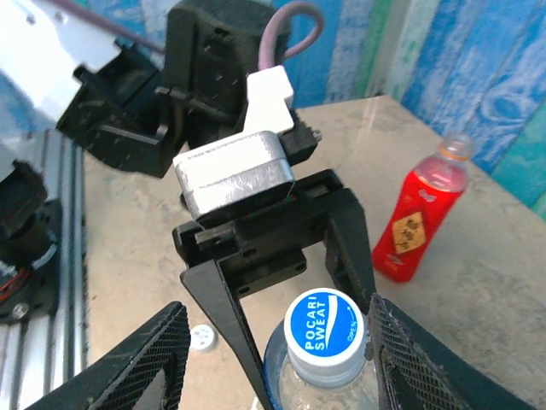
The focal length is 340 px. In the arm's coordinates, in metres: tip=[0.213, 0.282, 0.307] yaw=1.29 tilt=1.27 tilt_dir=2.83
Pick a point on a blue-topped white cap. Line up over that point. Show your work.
Blue-topped white cap: at (325, 330)
Where the gripper would land: (264, 396)
Gap right in the image: about 0.019 m
Gap up in the image: about 0.007 m
Image right, in the arm's axes = (cos(yaw), sin(yaw)) = (cos(1.29), sin(1.29)) = (0.277, 0.961)
Image up, in the arm's axes = (-sin(yaw), cos(yaw)) = (-0.961, 0.277)
Move = gap right * image right + gap up * image up = 0.019 * (0.277, 0.961) + 0.007 * (-0.961, 0.277) = (-0.001, 0.020) m
New position = tip + move = (0.213, 0.282) + (-0.001, 0.020) = (0.212, 0.302) m
Length of the move = sqrt((-0.001)^2 + 0.020^2) = 0.02002 m
Lined up already (within 0.02 m)? 0.02002 >= 0.02, so no
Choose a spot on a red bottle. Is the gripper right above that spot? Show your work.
Red bottle: at (435, 184)
Where the gripper would land: (264, 396)
Gap right in the image: about 0.173 m
Gap up in the image: about 0.212 m
Image right, in the arm's axes = (cos(yaw), sin(yaw)) = (cos(1.29), sin(1.29)) = (0.277, 0.961)
Image up, in the arm's axes = (-sin(yaw), cos(yaw)) = (-0.961, 0.277)
Move = gap right * image right + gap up * image up = 0.173 * (0.277, 0.961) + 0.212 * (-0.961, 0.277) = (-0.156, 0.225) m
New position = tip + move = (0.213, 0.282) + (-0.156, 0.225) = (0.057, 0.507) m
Length of the move = sqrt((-0.156)^2 + 0.225^2) = 0.274 m
Lined up (within 0.02 m)? 0.274 >= 0.02, so no
